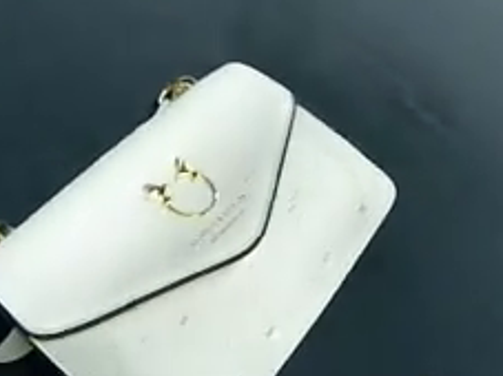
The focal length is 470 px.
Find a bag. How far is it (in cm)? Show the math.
Location: (185, 264)
Opposite edges: (72, 184), (291, 352)
Span in the image = sqrt((291 - 72)^2 + (352 - 184)^2) = 276 px
True span: about 13.3 cm
Depth = focal length * true span / span in the image = 470 * 13.3 / 276 = 22.6 cm
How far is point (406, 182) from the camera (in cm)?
34.2
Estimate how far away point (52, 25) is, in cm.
31.9
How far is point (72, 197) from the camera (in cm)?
22.0
